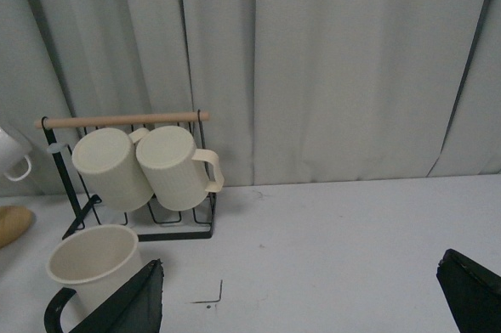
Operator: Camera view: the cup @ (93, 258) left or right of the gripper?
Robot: left
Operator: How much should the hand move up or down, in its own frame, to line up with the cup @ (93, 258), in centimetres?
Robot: 21.0cm down
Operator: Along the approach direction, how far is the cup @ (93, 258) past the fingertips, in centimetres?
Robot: roughly 23.2cm
